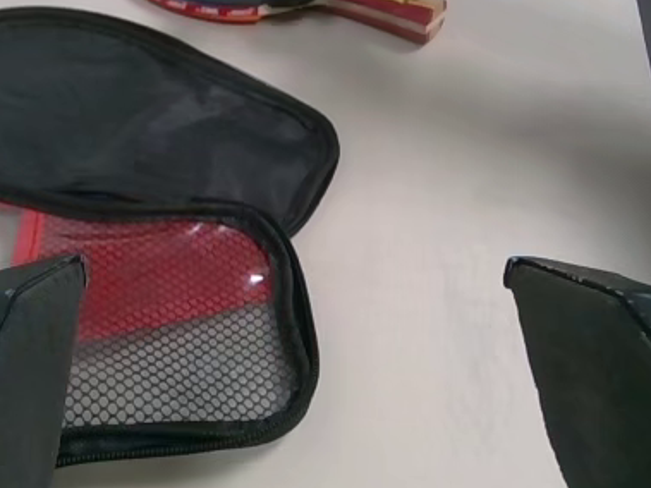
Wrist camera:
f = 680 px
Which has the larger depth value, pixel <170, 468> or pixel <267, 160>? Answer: pixel <267, 160>
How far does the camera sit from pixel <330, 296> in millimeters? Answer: 293 mm
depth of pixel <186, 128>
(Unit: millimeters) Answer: 359 mm
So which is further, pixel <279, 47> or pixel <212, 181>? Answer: pixel <279, 47>
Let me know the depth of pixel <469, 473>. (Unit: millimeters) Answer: 245 mm
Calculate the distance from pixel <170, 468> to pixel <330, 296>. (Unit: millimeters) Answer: 100 mm
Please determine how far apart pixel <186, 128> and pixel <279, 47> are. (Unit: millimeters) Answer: 110 mm
